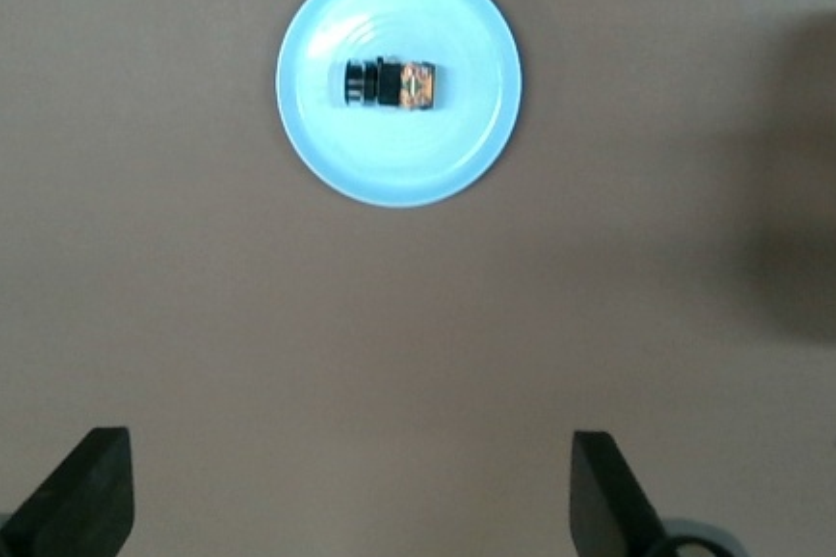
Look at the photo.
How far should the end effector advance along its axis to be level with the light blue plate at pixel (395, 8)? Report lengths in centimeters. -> About 41.4 cm
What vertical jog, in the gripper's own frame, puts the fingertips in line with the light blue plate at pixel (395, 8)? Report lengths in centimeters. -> 16.3 cm up
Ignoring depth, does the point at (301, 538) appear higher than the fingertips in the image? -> No
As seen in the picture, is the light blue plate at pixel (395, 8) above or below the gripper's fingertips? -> Above
